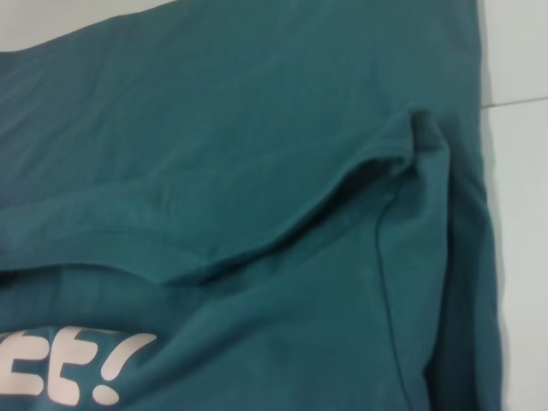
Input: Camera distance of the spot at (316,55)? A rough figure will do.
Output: Approximately 388 mm.
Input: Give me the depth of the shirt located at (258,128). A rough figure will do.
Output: I'd estimate 368 mm.
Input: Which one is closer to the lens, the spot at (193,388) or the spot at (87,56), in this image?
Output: The spot at (193,388) is in front.
